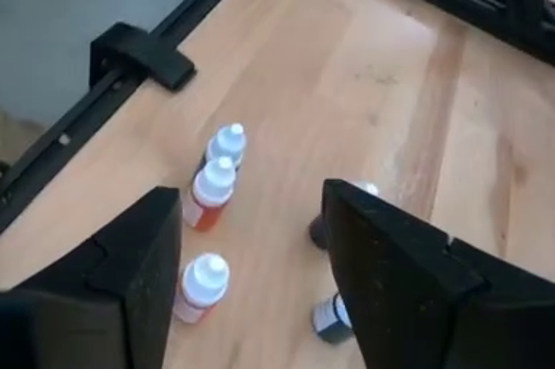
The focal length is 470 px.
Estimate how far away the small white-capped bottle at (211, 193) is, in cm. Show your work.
Actual span ≈ 1.8 cm
Endpoints: (193, 182), (227, 202)
Span in the image = √((227 - 193)² + (202 - 182)²) = 39 px
Depth = focal length · actual span / span in the image = 470 · 1.8 / 39 = 21.7 cm
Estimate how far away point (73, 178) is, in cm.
23.2
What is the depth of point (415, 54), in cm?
36.7
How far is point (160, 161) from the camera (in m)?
0.250
